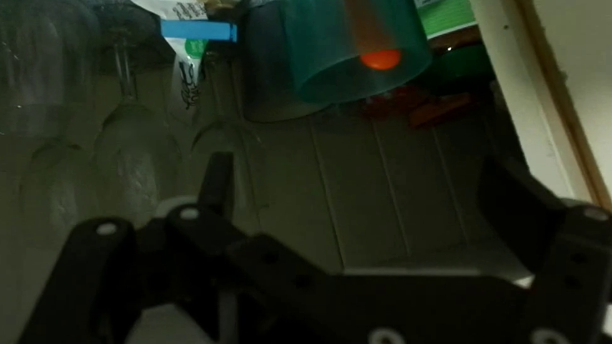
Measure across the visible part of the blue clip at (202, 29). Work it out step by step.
True span ≈ 5.6 cm
Edge pixels: (161, 27), (236, 32)
Span in the image = √((236 − 161)² + (32 − 27)²) = 75 px
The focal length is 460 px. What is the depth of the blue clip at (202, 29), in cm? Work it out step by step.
Depth = focal length × true span / span in the image = 460 × 5.6 / 75 = 34.3 cm
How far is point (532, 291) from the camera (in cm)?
7.9
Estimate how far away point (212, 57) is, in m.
0.52
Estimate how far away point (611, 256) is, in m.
0.09
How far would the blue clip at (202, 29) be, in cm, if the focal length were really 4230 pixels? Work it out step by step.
Depth = focal length × true span / span in the image = 4230 × 5.6 / 75 = 315.8 cm
